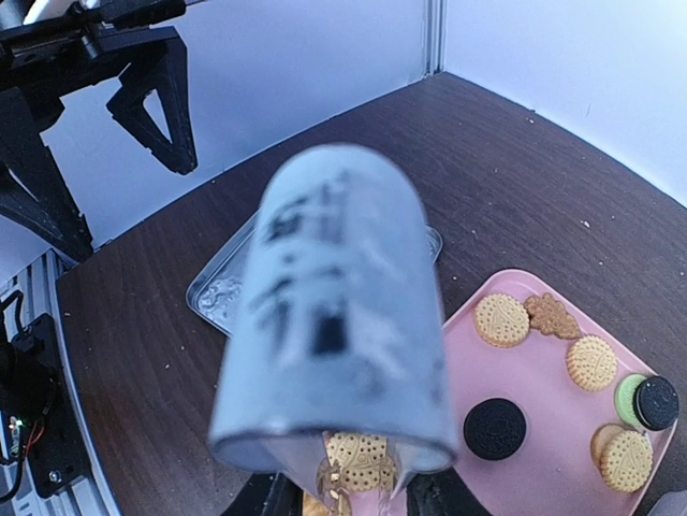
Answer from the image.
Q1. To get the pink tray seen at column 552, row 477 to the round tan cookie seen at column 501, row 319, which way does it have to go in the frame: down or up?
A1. Up.

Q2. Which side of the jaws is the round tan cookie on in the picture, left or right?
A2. Right.

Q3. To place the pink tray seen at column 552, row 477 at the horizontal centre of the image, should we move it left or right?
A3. Left.

